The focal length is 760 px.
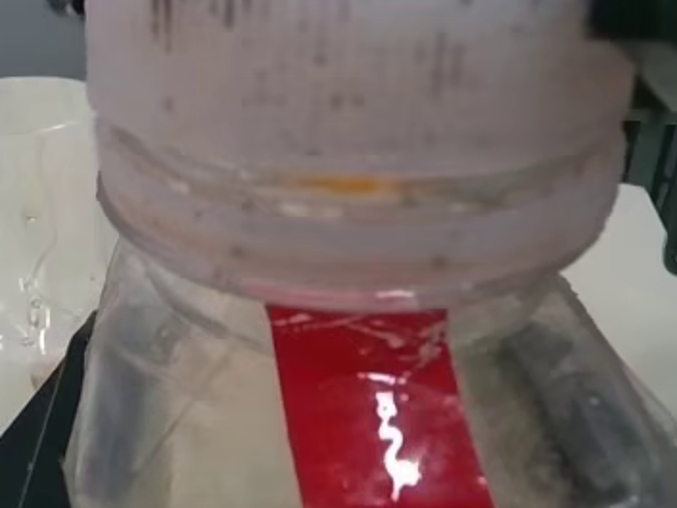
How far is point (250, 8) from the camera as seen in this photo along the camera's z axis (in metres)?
0.057

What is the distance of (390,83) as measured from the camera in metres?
0.059

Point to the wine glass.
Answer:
[14, 238]

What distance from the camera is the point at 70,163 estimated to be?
0.746 ft

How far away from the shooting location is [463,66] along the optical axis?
59 millimetres

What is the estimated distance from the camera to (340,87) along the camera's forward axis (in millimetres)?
59

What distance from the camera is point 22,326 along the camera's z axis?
0.246 metres
